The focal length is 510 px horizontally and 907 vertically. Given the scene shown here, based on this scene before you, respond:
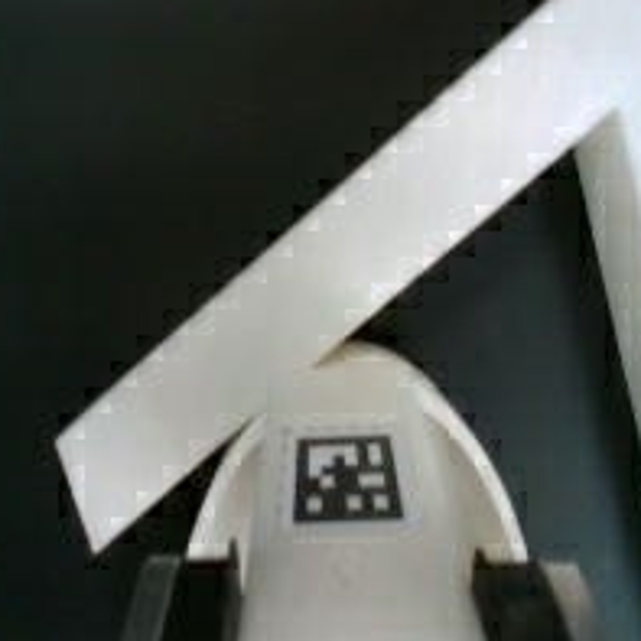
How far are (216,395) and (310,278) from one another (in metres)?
0.03

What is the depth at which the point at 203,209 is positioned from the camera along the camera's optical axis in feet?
0.53

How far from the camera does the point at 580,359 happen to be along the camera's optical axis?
16.1cm

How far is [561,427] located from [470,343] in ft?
0.11

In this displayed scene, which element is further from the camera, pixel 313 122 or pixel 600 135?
pixel 313 122

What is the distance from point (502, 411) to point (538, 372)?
0.01 metres

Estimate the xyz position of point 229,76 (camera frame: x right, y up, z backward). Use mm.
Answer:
(-28, 42, -158)

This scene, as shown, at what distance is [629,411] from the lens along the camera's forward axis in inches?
6.39

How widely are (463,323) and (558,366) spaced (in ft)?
0.10

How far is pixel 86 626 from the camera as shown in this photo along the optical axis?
17.6 centimetres

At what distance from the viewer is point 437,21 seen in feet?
0.51

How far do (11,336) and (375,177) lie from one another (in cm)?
12.2

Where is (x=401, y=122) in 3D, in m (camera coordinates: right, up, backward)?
(0.025, 0.034, -0.157)

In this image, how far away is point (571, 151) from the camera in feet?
0.51

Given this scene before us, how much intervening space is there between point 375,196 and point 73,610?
5.13 inches

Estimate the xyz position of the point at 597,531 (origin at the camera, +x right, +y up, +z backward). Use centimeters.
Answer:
(9.0, -3.9, -16.6)

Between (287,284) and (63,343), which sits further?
(63,343)

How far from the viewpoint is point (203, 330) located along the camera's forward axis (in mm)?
134

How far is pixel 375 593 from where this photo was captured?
3.08 inches

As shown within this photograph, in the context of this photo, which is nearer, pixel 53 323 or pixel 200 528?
pixel 200 528

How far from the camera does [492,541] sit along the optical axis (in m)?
0.12
